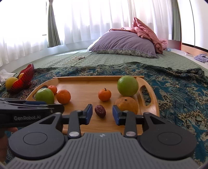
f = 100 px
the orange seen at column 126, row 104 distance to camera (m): 0.169
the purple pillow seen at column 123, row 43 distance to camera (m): 0.804
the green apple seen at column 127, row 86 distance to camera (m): 0.235
